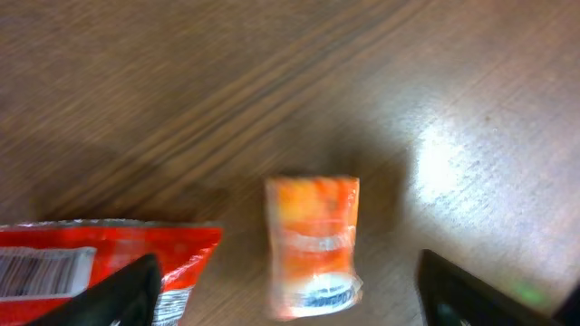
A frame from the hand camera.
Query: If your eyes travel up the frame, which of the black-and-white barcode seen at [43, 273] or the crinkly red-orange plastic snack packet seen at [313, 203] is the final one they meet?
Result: The crinkly red-orange plastic snack packet.
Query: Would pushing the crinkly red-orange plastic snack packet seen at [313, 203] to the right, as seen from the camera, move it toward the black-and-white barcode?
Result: No.
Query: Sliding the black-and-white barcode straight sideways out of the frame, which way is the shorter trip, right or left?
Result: Left.
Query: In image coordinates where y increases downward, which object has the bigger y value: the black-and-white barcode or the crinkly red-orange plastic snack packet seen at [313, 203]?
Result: The black-and-white barcode.
